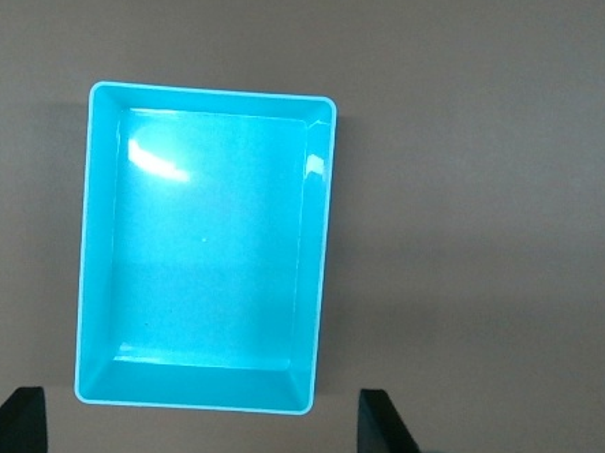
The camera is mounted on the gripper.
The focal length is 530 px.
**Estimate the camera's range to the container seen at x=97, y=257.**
567 mm.

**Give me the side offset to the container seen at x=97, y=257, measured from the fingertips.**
Left 138 mm.

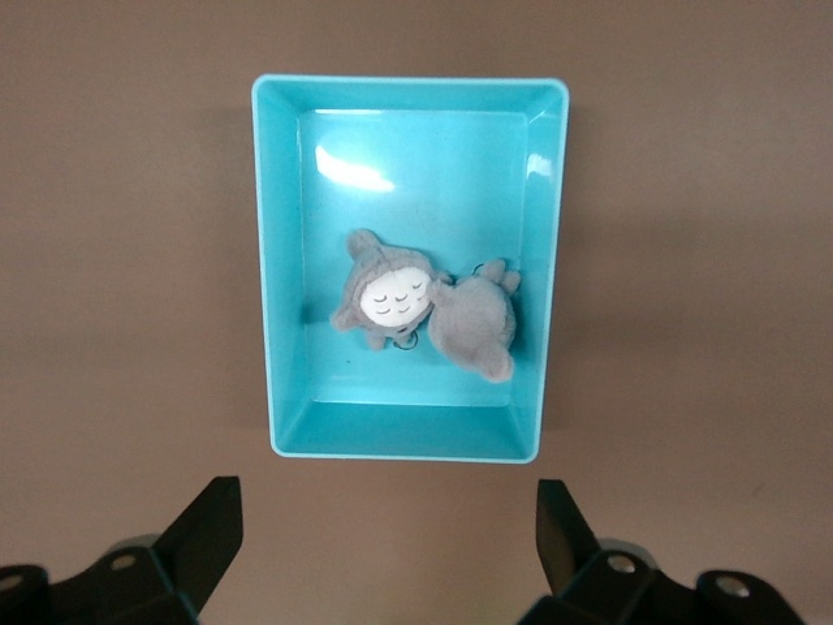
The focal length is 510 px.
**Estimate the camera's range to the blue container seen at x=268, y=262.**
425 mm.

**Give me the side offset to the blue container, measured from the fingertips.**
Left 118 mm.

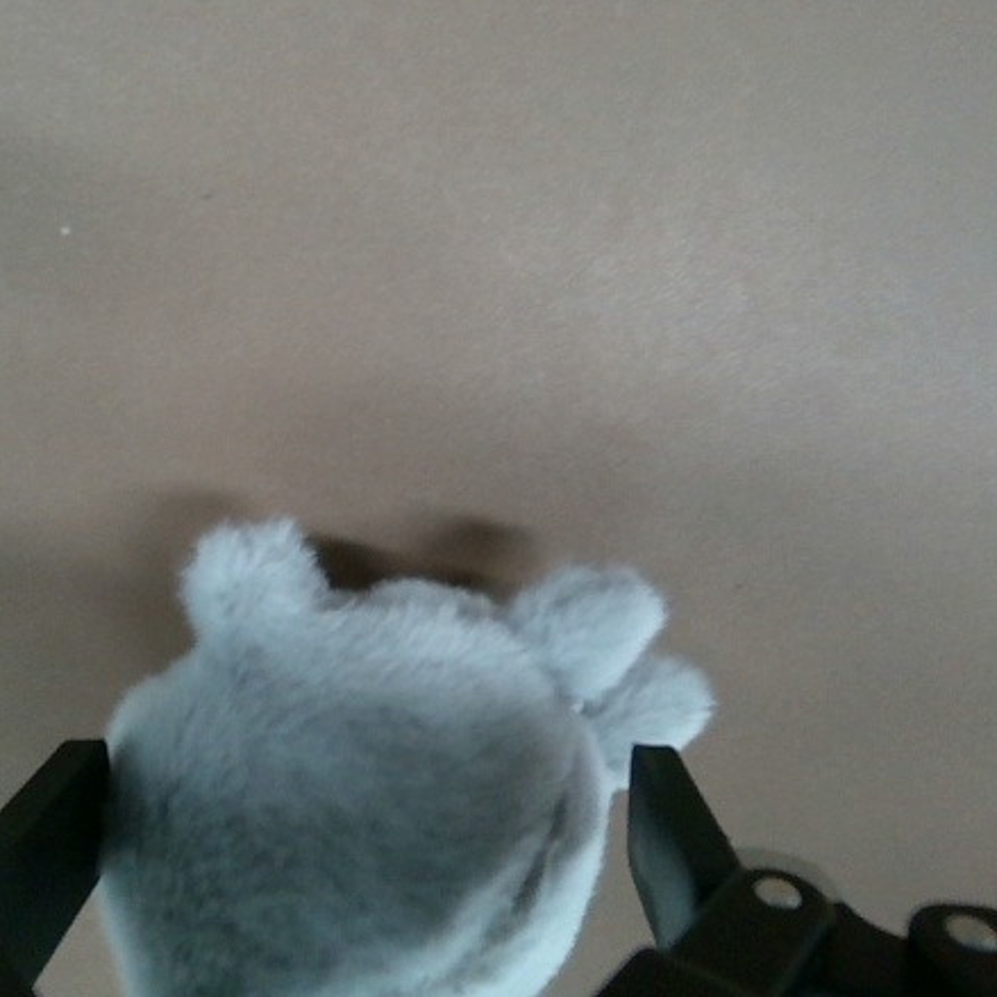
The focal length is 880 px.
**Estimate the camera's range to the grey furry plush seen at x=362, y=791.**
132 mm.

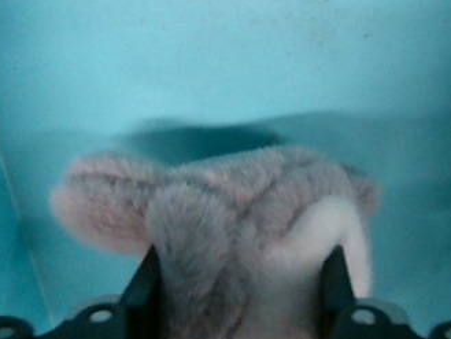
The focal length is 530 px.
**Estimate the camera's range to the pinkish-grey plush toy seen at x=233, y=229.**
138 mm.

